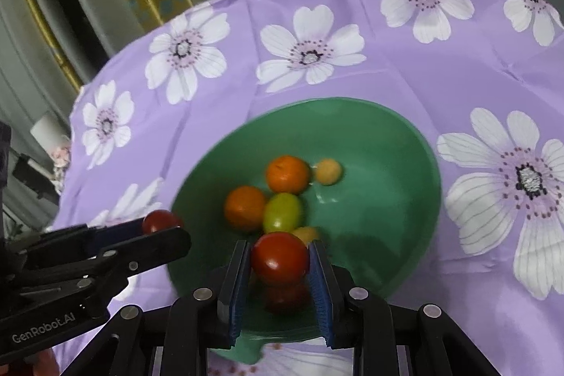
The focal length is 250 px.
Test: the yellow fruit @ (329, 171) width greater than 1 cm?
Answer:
Yes.
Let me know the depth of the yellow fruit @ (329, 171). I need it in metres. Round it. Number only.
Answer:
0.24
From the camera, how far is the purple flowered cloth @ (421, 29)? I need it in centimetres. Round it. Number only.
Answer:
39
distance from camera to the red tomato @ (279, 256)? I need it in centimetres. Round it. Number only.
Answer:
11
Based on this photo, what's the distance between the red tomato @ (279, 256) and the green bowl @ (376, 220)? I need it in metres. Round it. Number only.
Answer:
0.12
